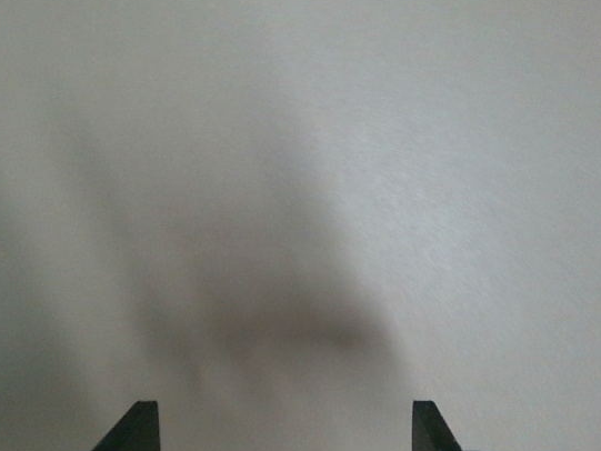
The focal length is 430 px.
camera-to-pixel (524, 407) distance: 22 centimetres
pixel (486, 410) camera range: 22 centimetres
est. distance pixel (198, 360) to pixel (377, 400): 10 centimetres
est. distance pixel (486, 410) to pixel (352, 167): 15 centimetres
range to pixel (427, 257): 22 centimetres
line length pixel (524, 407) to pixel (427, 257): 10 centimetres
